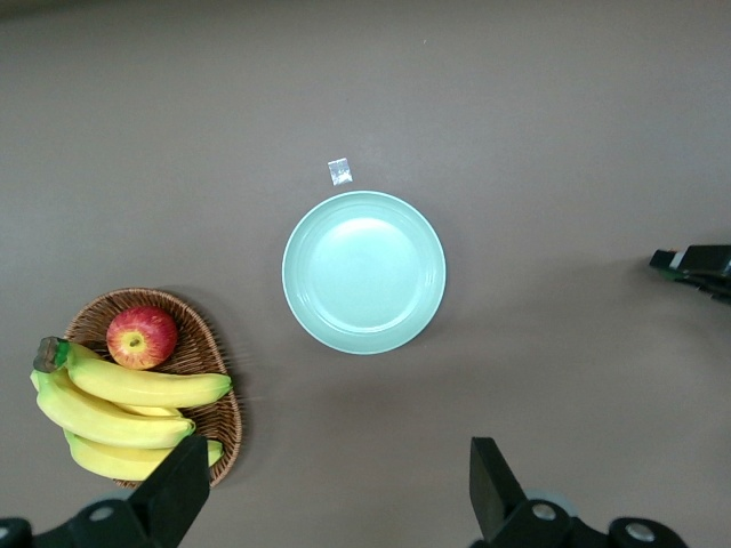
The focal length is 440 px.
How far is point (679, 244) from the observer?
1.763ft

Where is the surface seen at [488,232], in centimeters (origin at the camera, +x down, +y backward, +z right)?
(-5.8, -54.5, 14.7)

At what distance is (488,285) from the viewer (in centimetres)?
55.2

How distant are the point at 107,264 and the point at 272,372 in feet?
0.835

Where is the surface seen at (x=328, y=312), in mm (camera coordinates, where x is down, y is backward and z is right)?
(41, -552, -51)

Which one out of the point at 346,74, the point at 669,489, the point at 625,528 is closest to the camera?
the point at 625,528

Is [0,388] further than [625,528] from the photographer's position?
Yes

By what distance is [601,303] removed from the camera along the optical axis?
21.60 inches

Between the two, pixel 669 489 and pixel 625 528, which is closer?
pixel 625 528

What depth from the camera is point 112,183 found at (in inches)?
21.93

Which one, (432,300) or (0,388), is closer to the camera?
(432,300)

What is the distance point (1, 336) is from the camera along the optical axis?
23.00 inches

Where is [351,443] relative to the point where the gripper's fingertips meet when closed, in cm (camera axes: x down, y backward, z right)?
(15.4, -41.5, -1.3)

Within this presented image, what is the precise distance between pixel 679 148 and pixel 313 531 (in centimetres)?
67.2

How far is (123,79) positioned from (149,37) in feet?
0.197

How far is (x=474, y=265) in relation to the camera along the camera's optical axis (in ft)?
1.804

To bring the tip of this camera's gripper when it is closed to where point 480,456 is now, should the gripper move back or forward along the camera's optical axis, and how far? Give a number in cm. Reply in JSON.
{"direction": "back", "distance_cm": 3.0}

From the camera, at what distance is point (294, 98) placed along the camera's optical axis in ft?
1.764

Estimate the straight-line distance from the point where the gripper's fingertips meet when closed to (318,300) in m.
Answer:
0.391

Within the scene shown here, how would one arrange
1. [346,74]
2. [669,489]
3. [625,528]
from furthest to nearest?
[669,489], [346,74], [625,528]

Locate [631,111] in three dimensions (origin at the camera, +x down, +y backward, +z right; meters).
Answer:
(-0.200, -0.524, 0.313)

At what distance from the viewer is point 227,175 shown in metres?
0.550

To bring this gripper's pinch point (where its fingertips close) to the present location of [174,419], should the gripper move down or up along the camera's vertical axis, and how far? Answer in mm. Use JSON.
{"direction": "down", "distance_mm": 103}

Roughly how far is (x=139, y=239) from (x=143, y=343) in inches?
5.56

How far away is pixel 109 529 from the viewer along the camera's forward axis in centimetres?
9.7

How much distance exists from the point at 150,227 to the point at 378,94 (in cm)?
33.2

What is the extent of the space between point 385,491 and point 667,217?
0.497m
